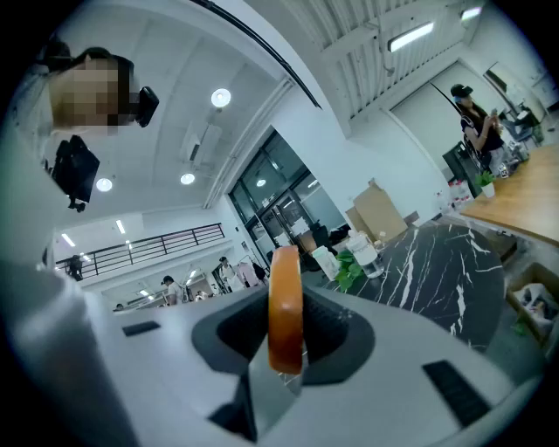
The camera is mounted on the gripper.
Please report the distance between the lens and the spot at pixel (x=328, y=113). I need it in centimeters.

200.2 centimeters.

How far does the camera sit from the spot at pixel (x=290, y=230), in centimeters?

424.8 centimeters.

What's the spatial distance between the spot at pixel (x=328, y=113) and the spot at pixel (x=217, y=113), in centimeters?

316.9 centimeters.

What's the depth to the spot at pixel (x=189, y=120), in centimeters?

271.5 centimeters.

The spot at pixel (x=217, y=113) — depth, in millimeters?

2993 millimeters.

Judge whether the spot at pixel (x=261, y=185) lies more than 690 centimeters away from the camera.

No.

